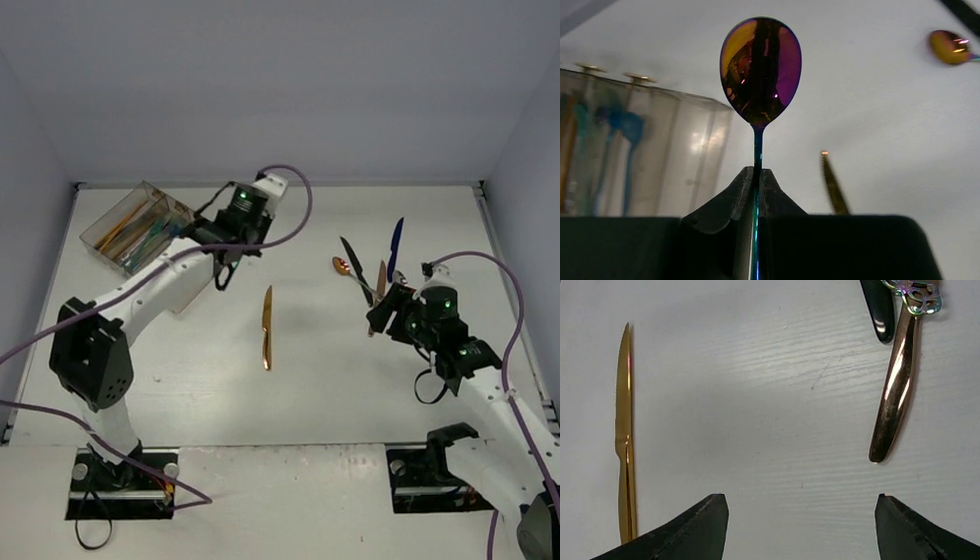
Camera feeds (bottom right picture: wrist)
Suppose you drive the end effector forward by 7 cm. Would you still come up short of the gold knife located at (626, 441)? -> yes
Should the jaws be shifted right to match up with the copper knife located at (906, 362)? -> yes
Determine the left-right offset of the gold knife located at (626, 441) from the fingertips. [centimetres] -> Looks like 15.7 cm left.
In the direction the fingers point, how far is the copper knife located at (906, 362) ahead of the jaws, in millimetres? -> Still 113 mm.
